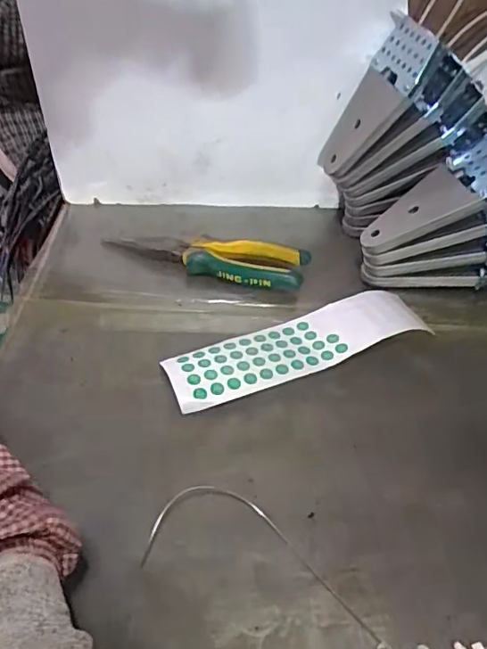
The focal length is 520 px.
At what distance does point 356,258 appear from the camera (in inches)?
19.82

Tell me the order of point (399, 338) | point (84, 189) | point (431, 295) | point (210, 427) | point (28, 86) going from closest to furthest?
point (210, 427), point (399, 338), point (431, 295), point (84, 189), point (28, 86)

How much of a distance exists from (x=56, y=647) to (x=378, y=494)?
0.21m

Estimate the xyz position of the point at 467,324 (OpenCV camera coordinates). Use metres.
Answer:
(0.193, 0.000, 0.449)

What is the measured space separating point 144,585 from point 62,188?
416 millimetres

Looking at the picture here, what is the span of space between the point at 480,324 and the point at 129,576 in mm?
341

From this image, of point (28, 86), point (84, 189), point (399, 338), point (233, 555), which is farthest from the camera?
point (28, 86)

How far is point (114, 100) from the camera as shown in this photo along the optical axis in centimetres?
50.7

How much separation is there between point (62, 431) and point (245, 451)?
0.411ft

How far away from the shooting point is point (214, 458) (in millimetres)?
345

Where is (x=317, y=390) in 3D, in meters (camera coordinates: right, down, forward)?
(0.056, 0.050, 0.390)

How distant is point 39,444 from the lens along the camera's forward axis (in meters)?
0.35

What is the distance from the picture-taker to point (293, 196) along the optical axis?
1.909 feet

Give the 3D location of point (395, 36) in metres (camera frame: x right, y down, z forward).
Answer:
(0.126, -0.240, 0.433)

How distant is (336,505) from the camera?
324 mm

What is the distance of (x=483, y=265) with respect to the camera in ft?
1.48

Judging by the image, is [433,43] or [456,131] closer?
[433,43]

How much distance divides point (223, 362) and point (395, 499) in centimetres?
15.3

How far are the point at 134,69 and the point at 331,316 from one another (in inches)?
11.06

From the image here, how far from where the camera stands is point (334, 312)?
44.3 cm

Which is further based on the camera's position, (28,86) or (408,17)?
(28,86)

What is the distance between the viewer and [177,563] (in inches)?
11.59

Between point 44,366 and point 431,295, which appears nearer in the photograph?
point 44,366
